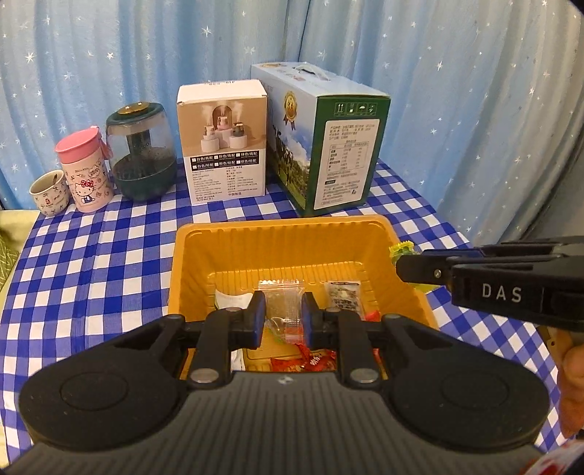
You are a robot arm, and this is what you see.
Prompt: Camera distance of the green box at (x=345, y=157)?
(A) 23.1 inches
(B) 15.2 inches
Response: B

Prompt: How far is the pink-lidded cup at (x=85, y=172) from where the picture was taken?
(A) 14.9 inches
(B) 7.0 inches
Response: A

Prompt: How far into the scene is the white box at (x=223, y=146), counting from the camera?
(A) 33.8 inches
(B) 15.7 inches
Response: B

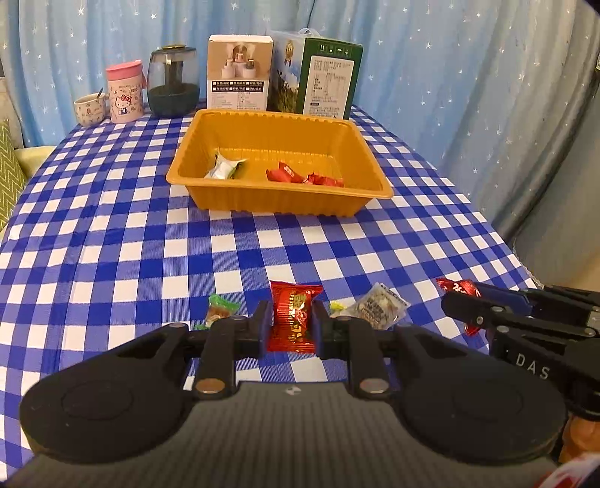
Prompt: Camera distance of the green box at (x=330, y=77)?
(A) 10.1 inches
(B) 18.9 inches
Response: B

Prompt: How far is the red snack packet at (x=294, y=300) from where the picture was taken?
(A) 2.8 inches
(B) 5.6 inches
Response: B

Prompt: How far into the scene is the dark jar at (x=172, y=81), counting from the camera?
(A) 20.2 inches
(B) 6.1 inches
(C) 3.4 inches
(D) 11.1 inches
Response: A

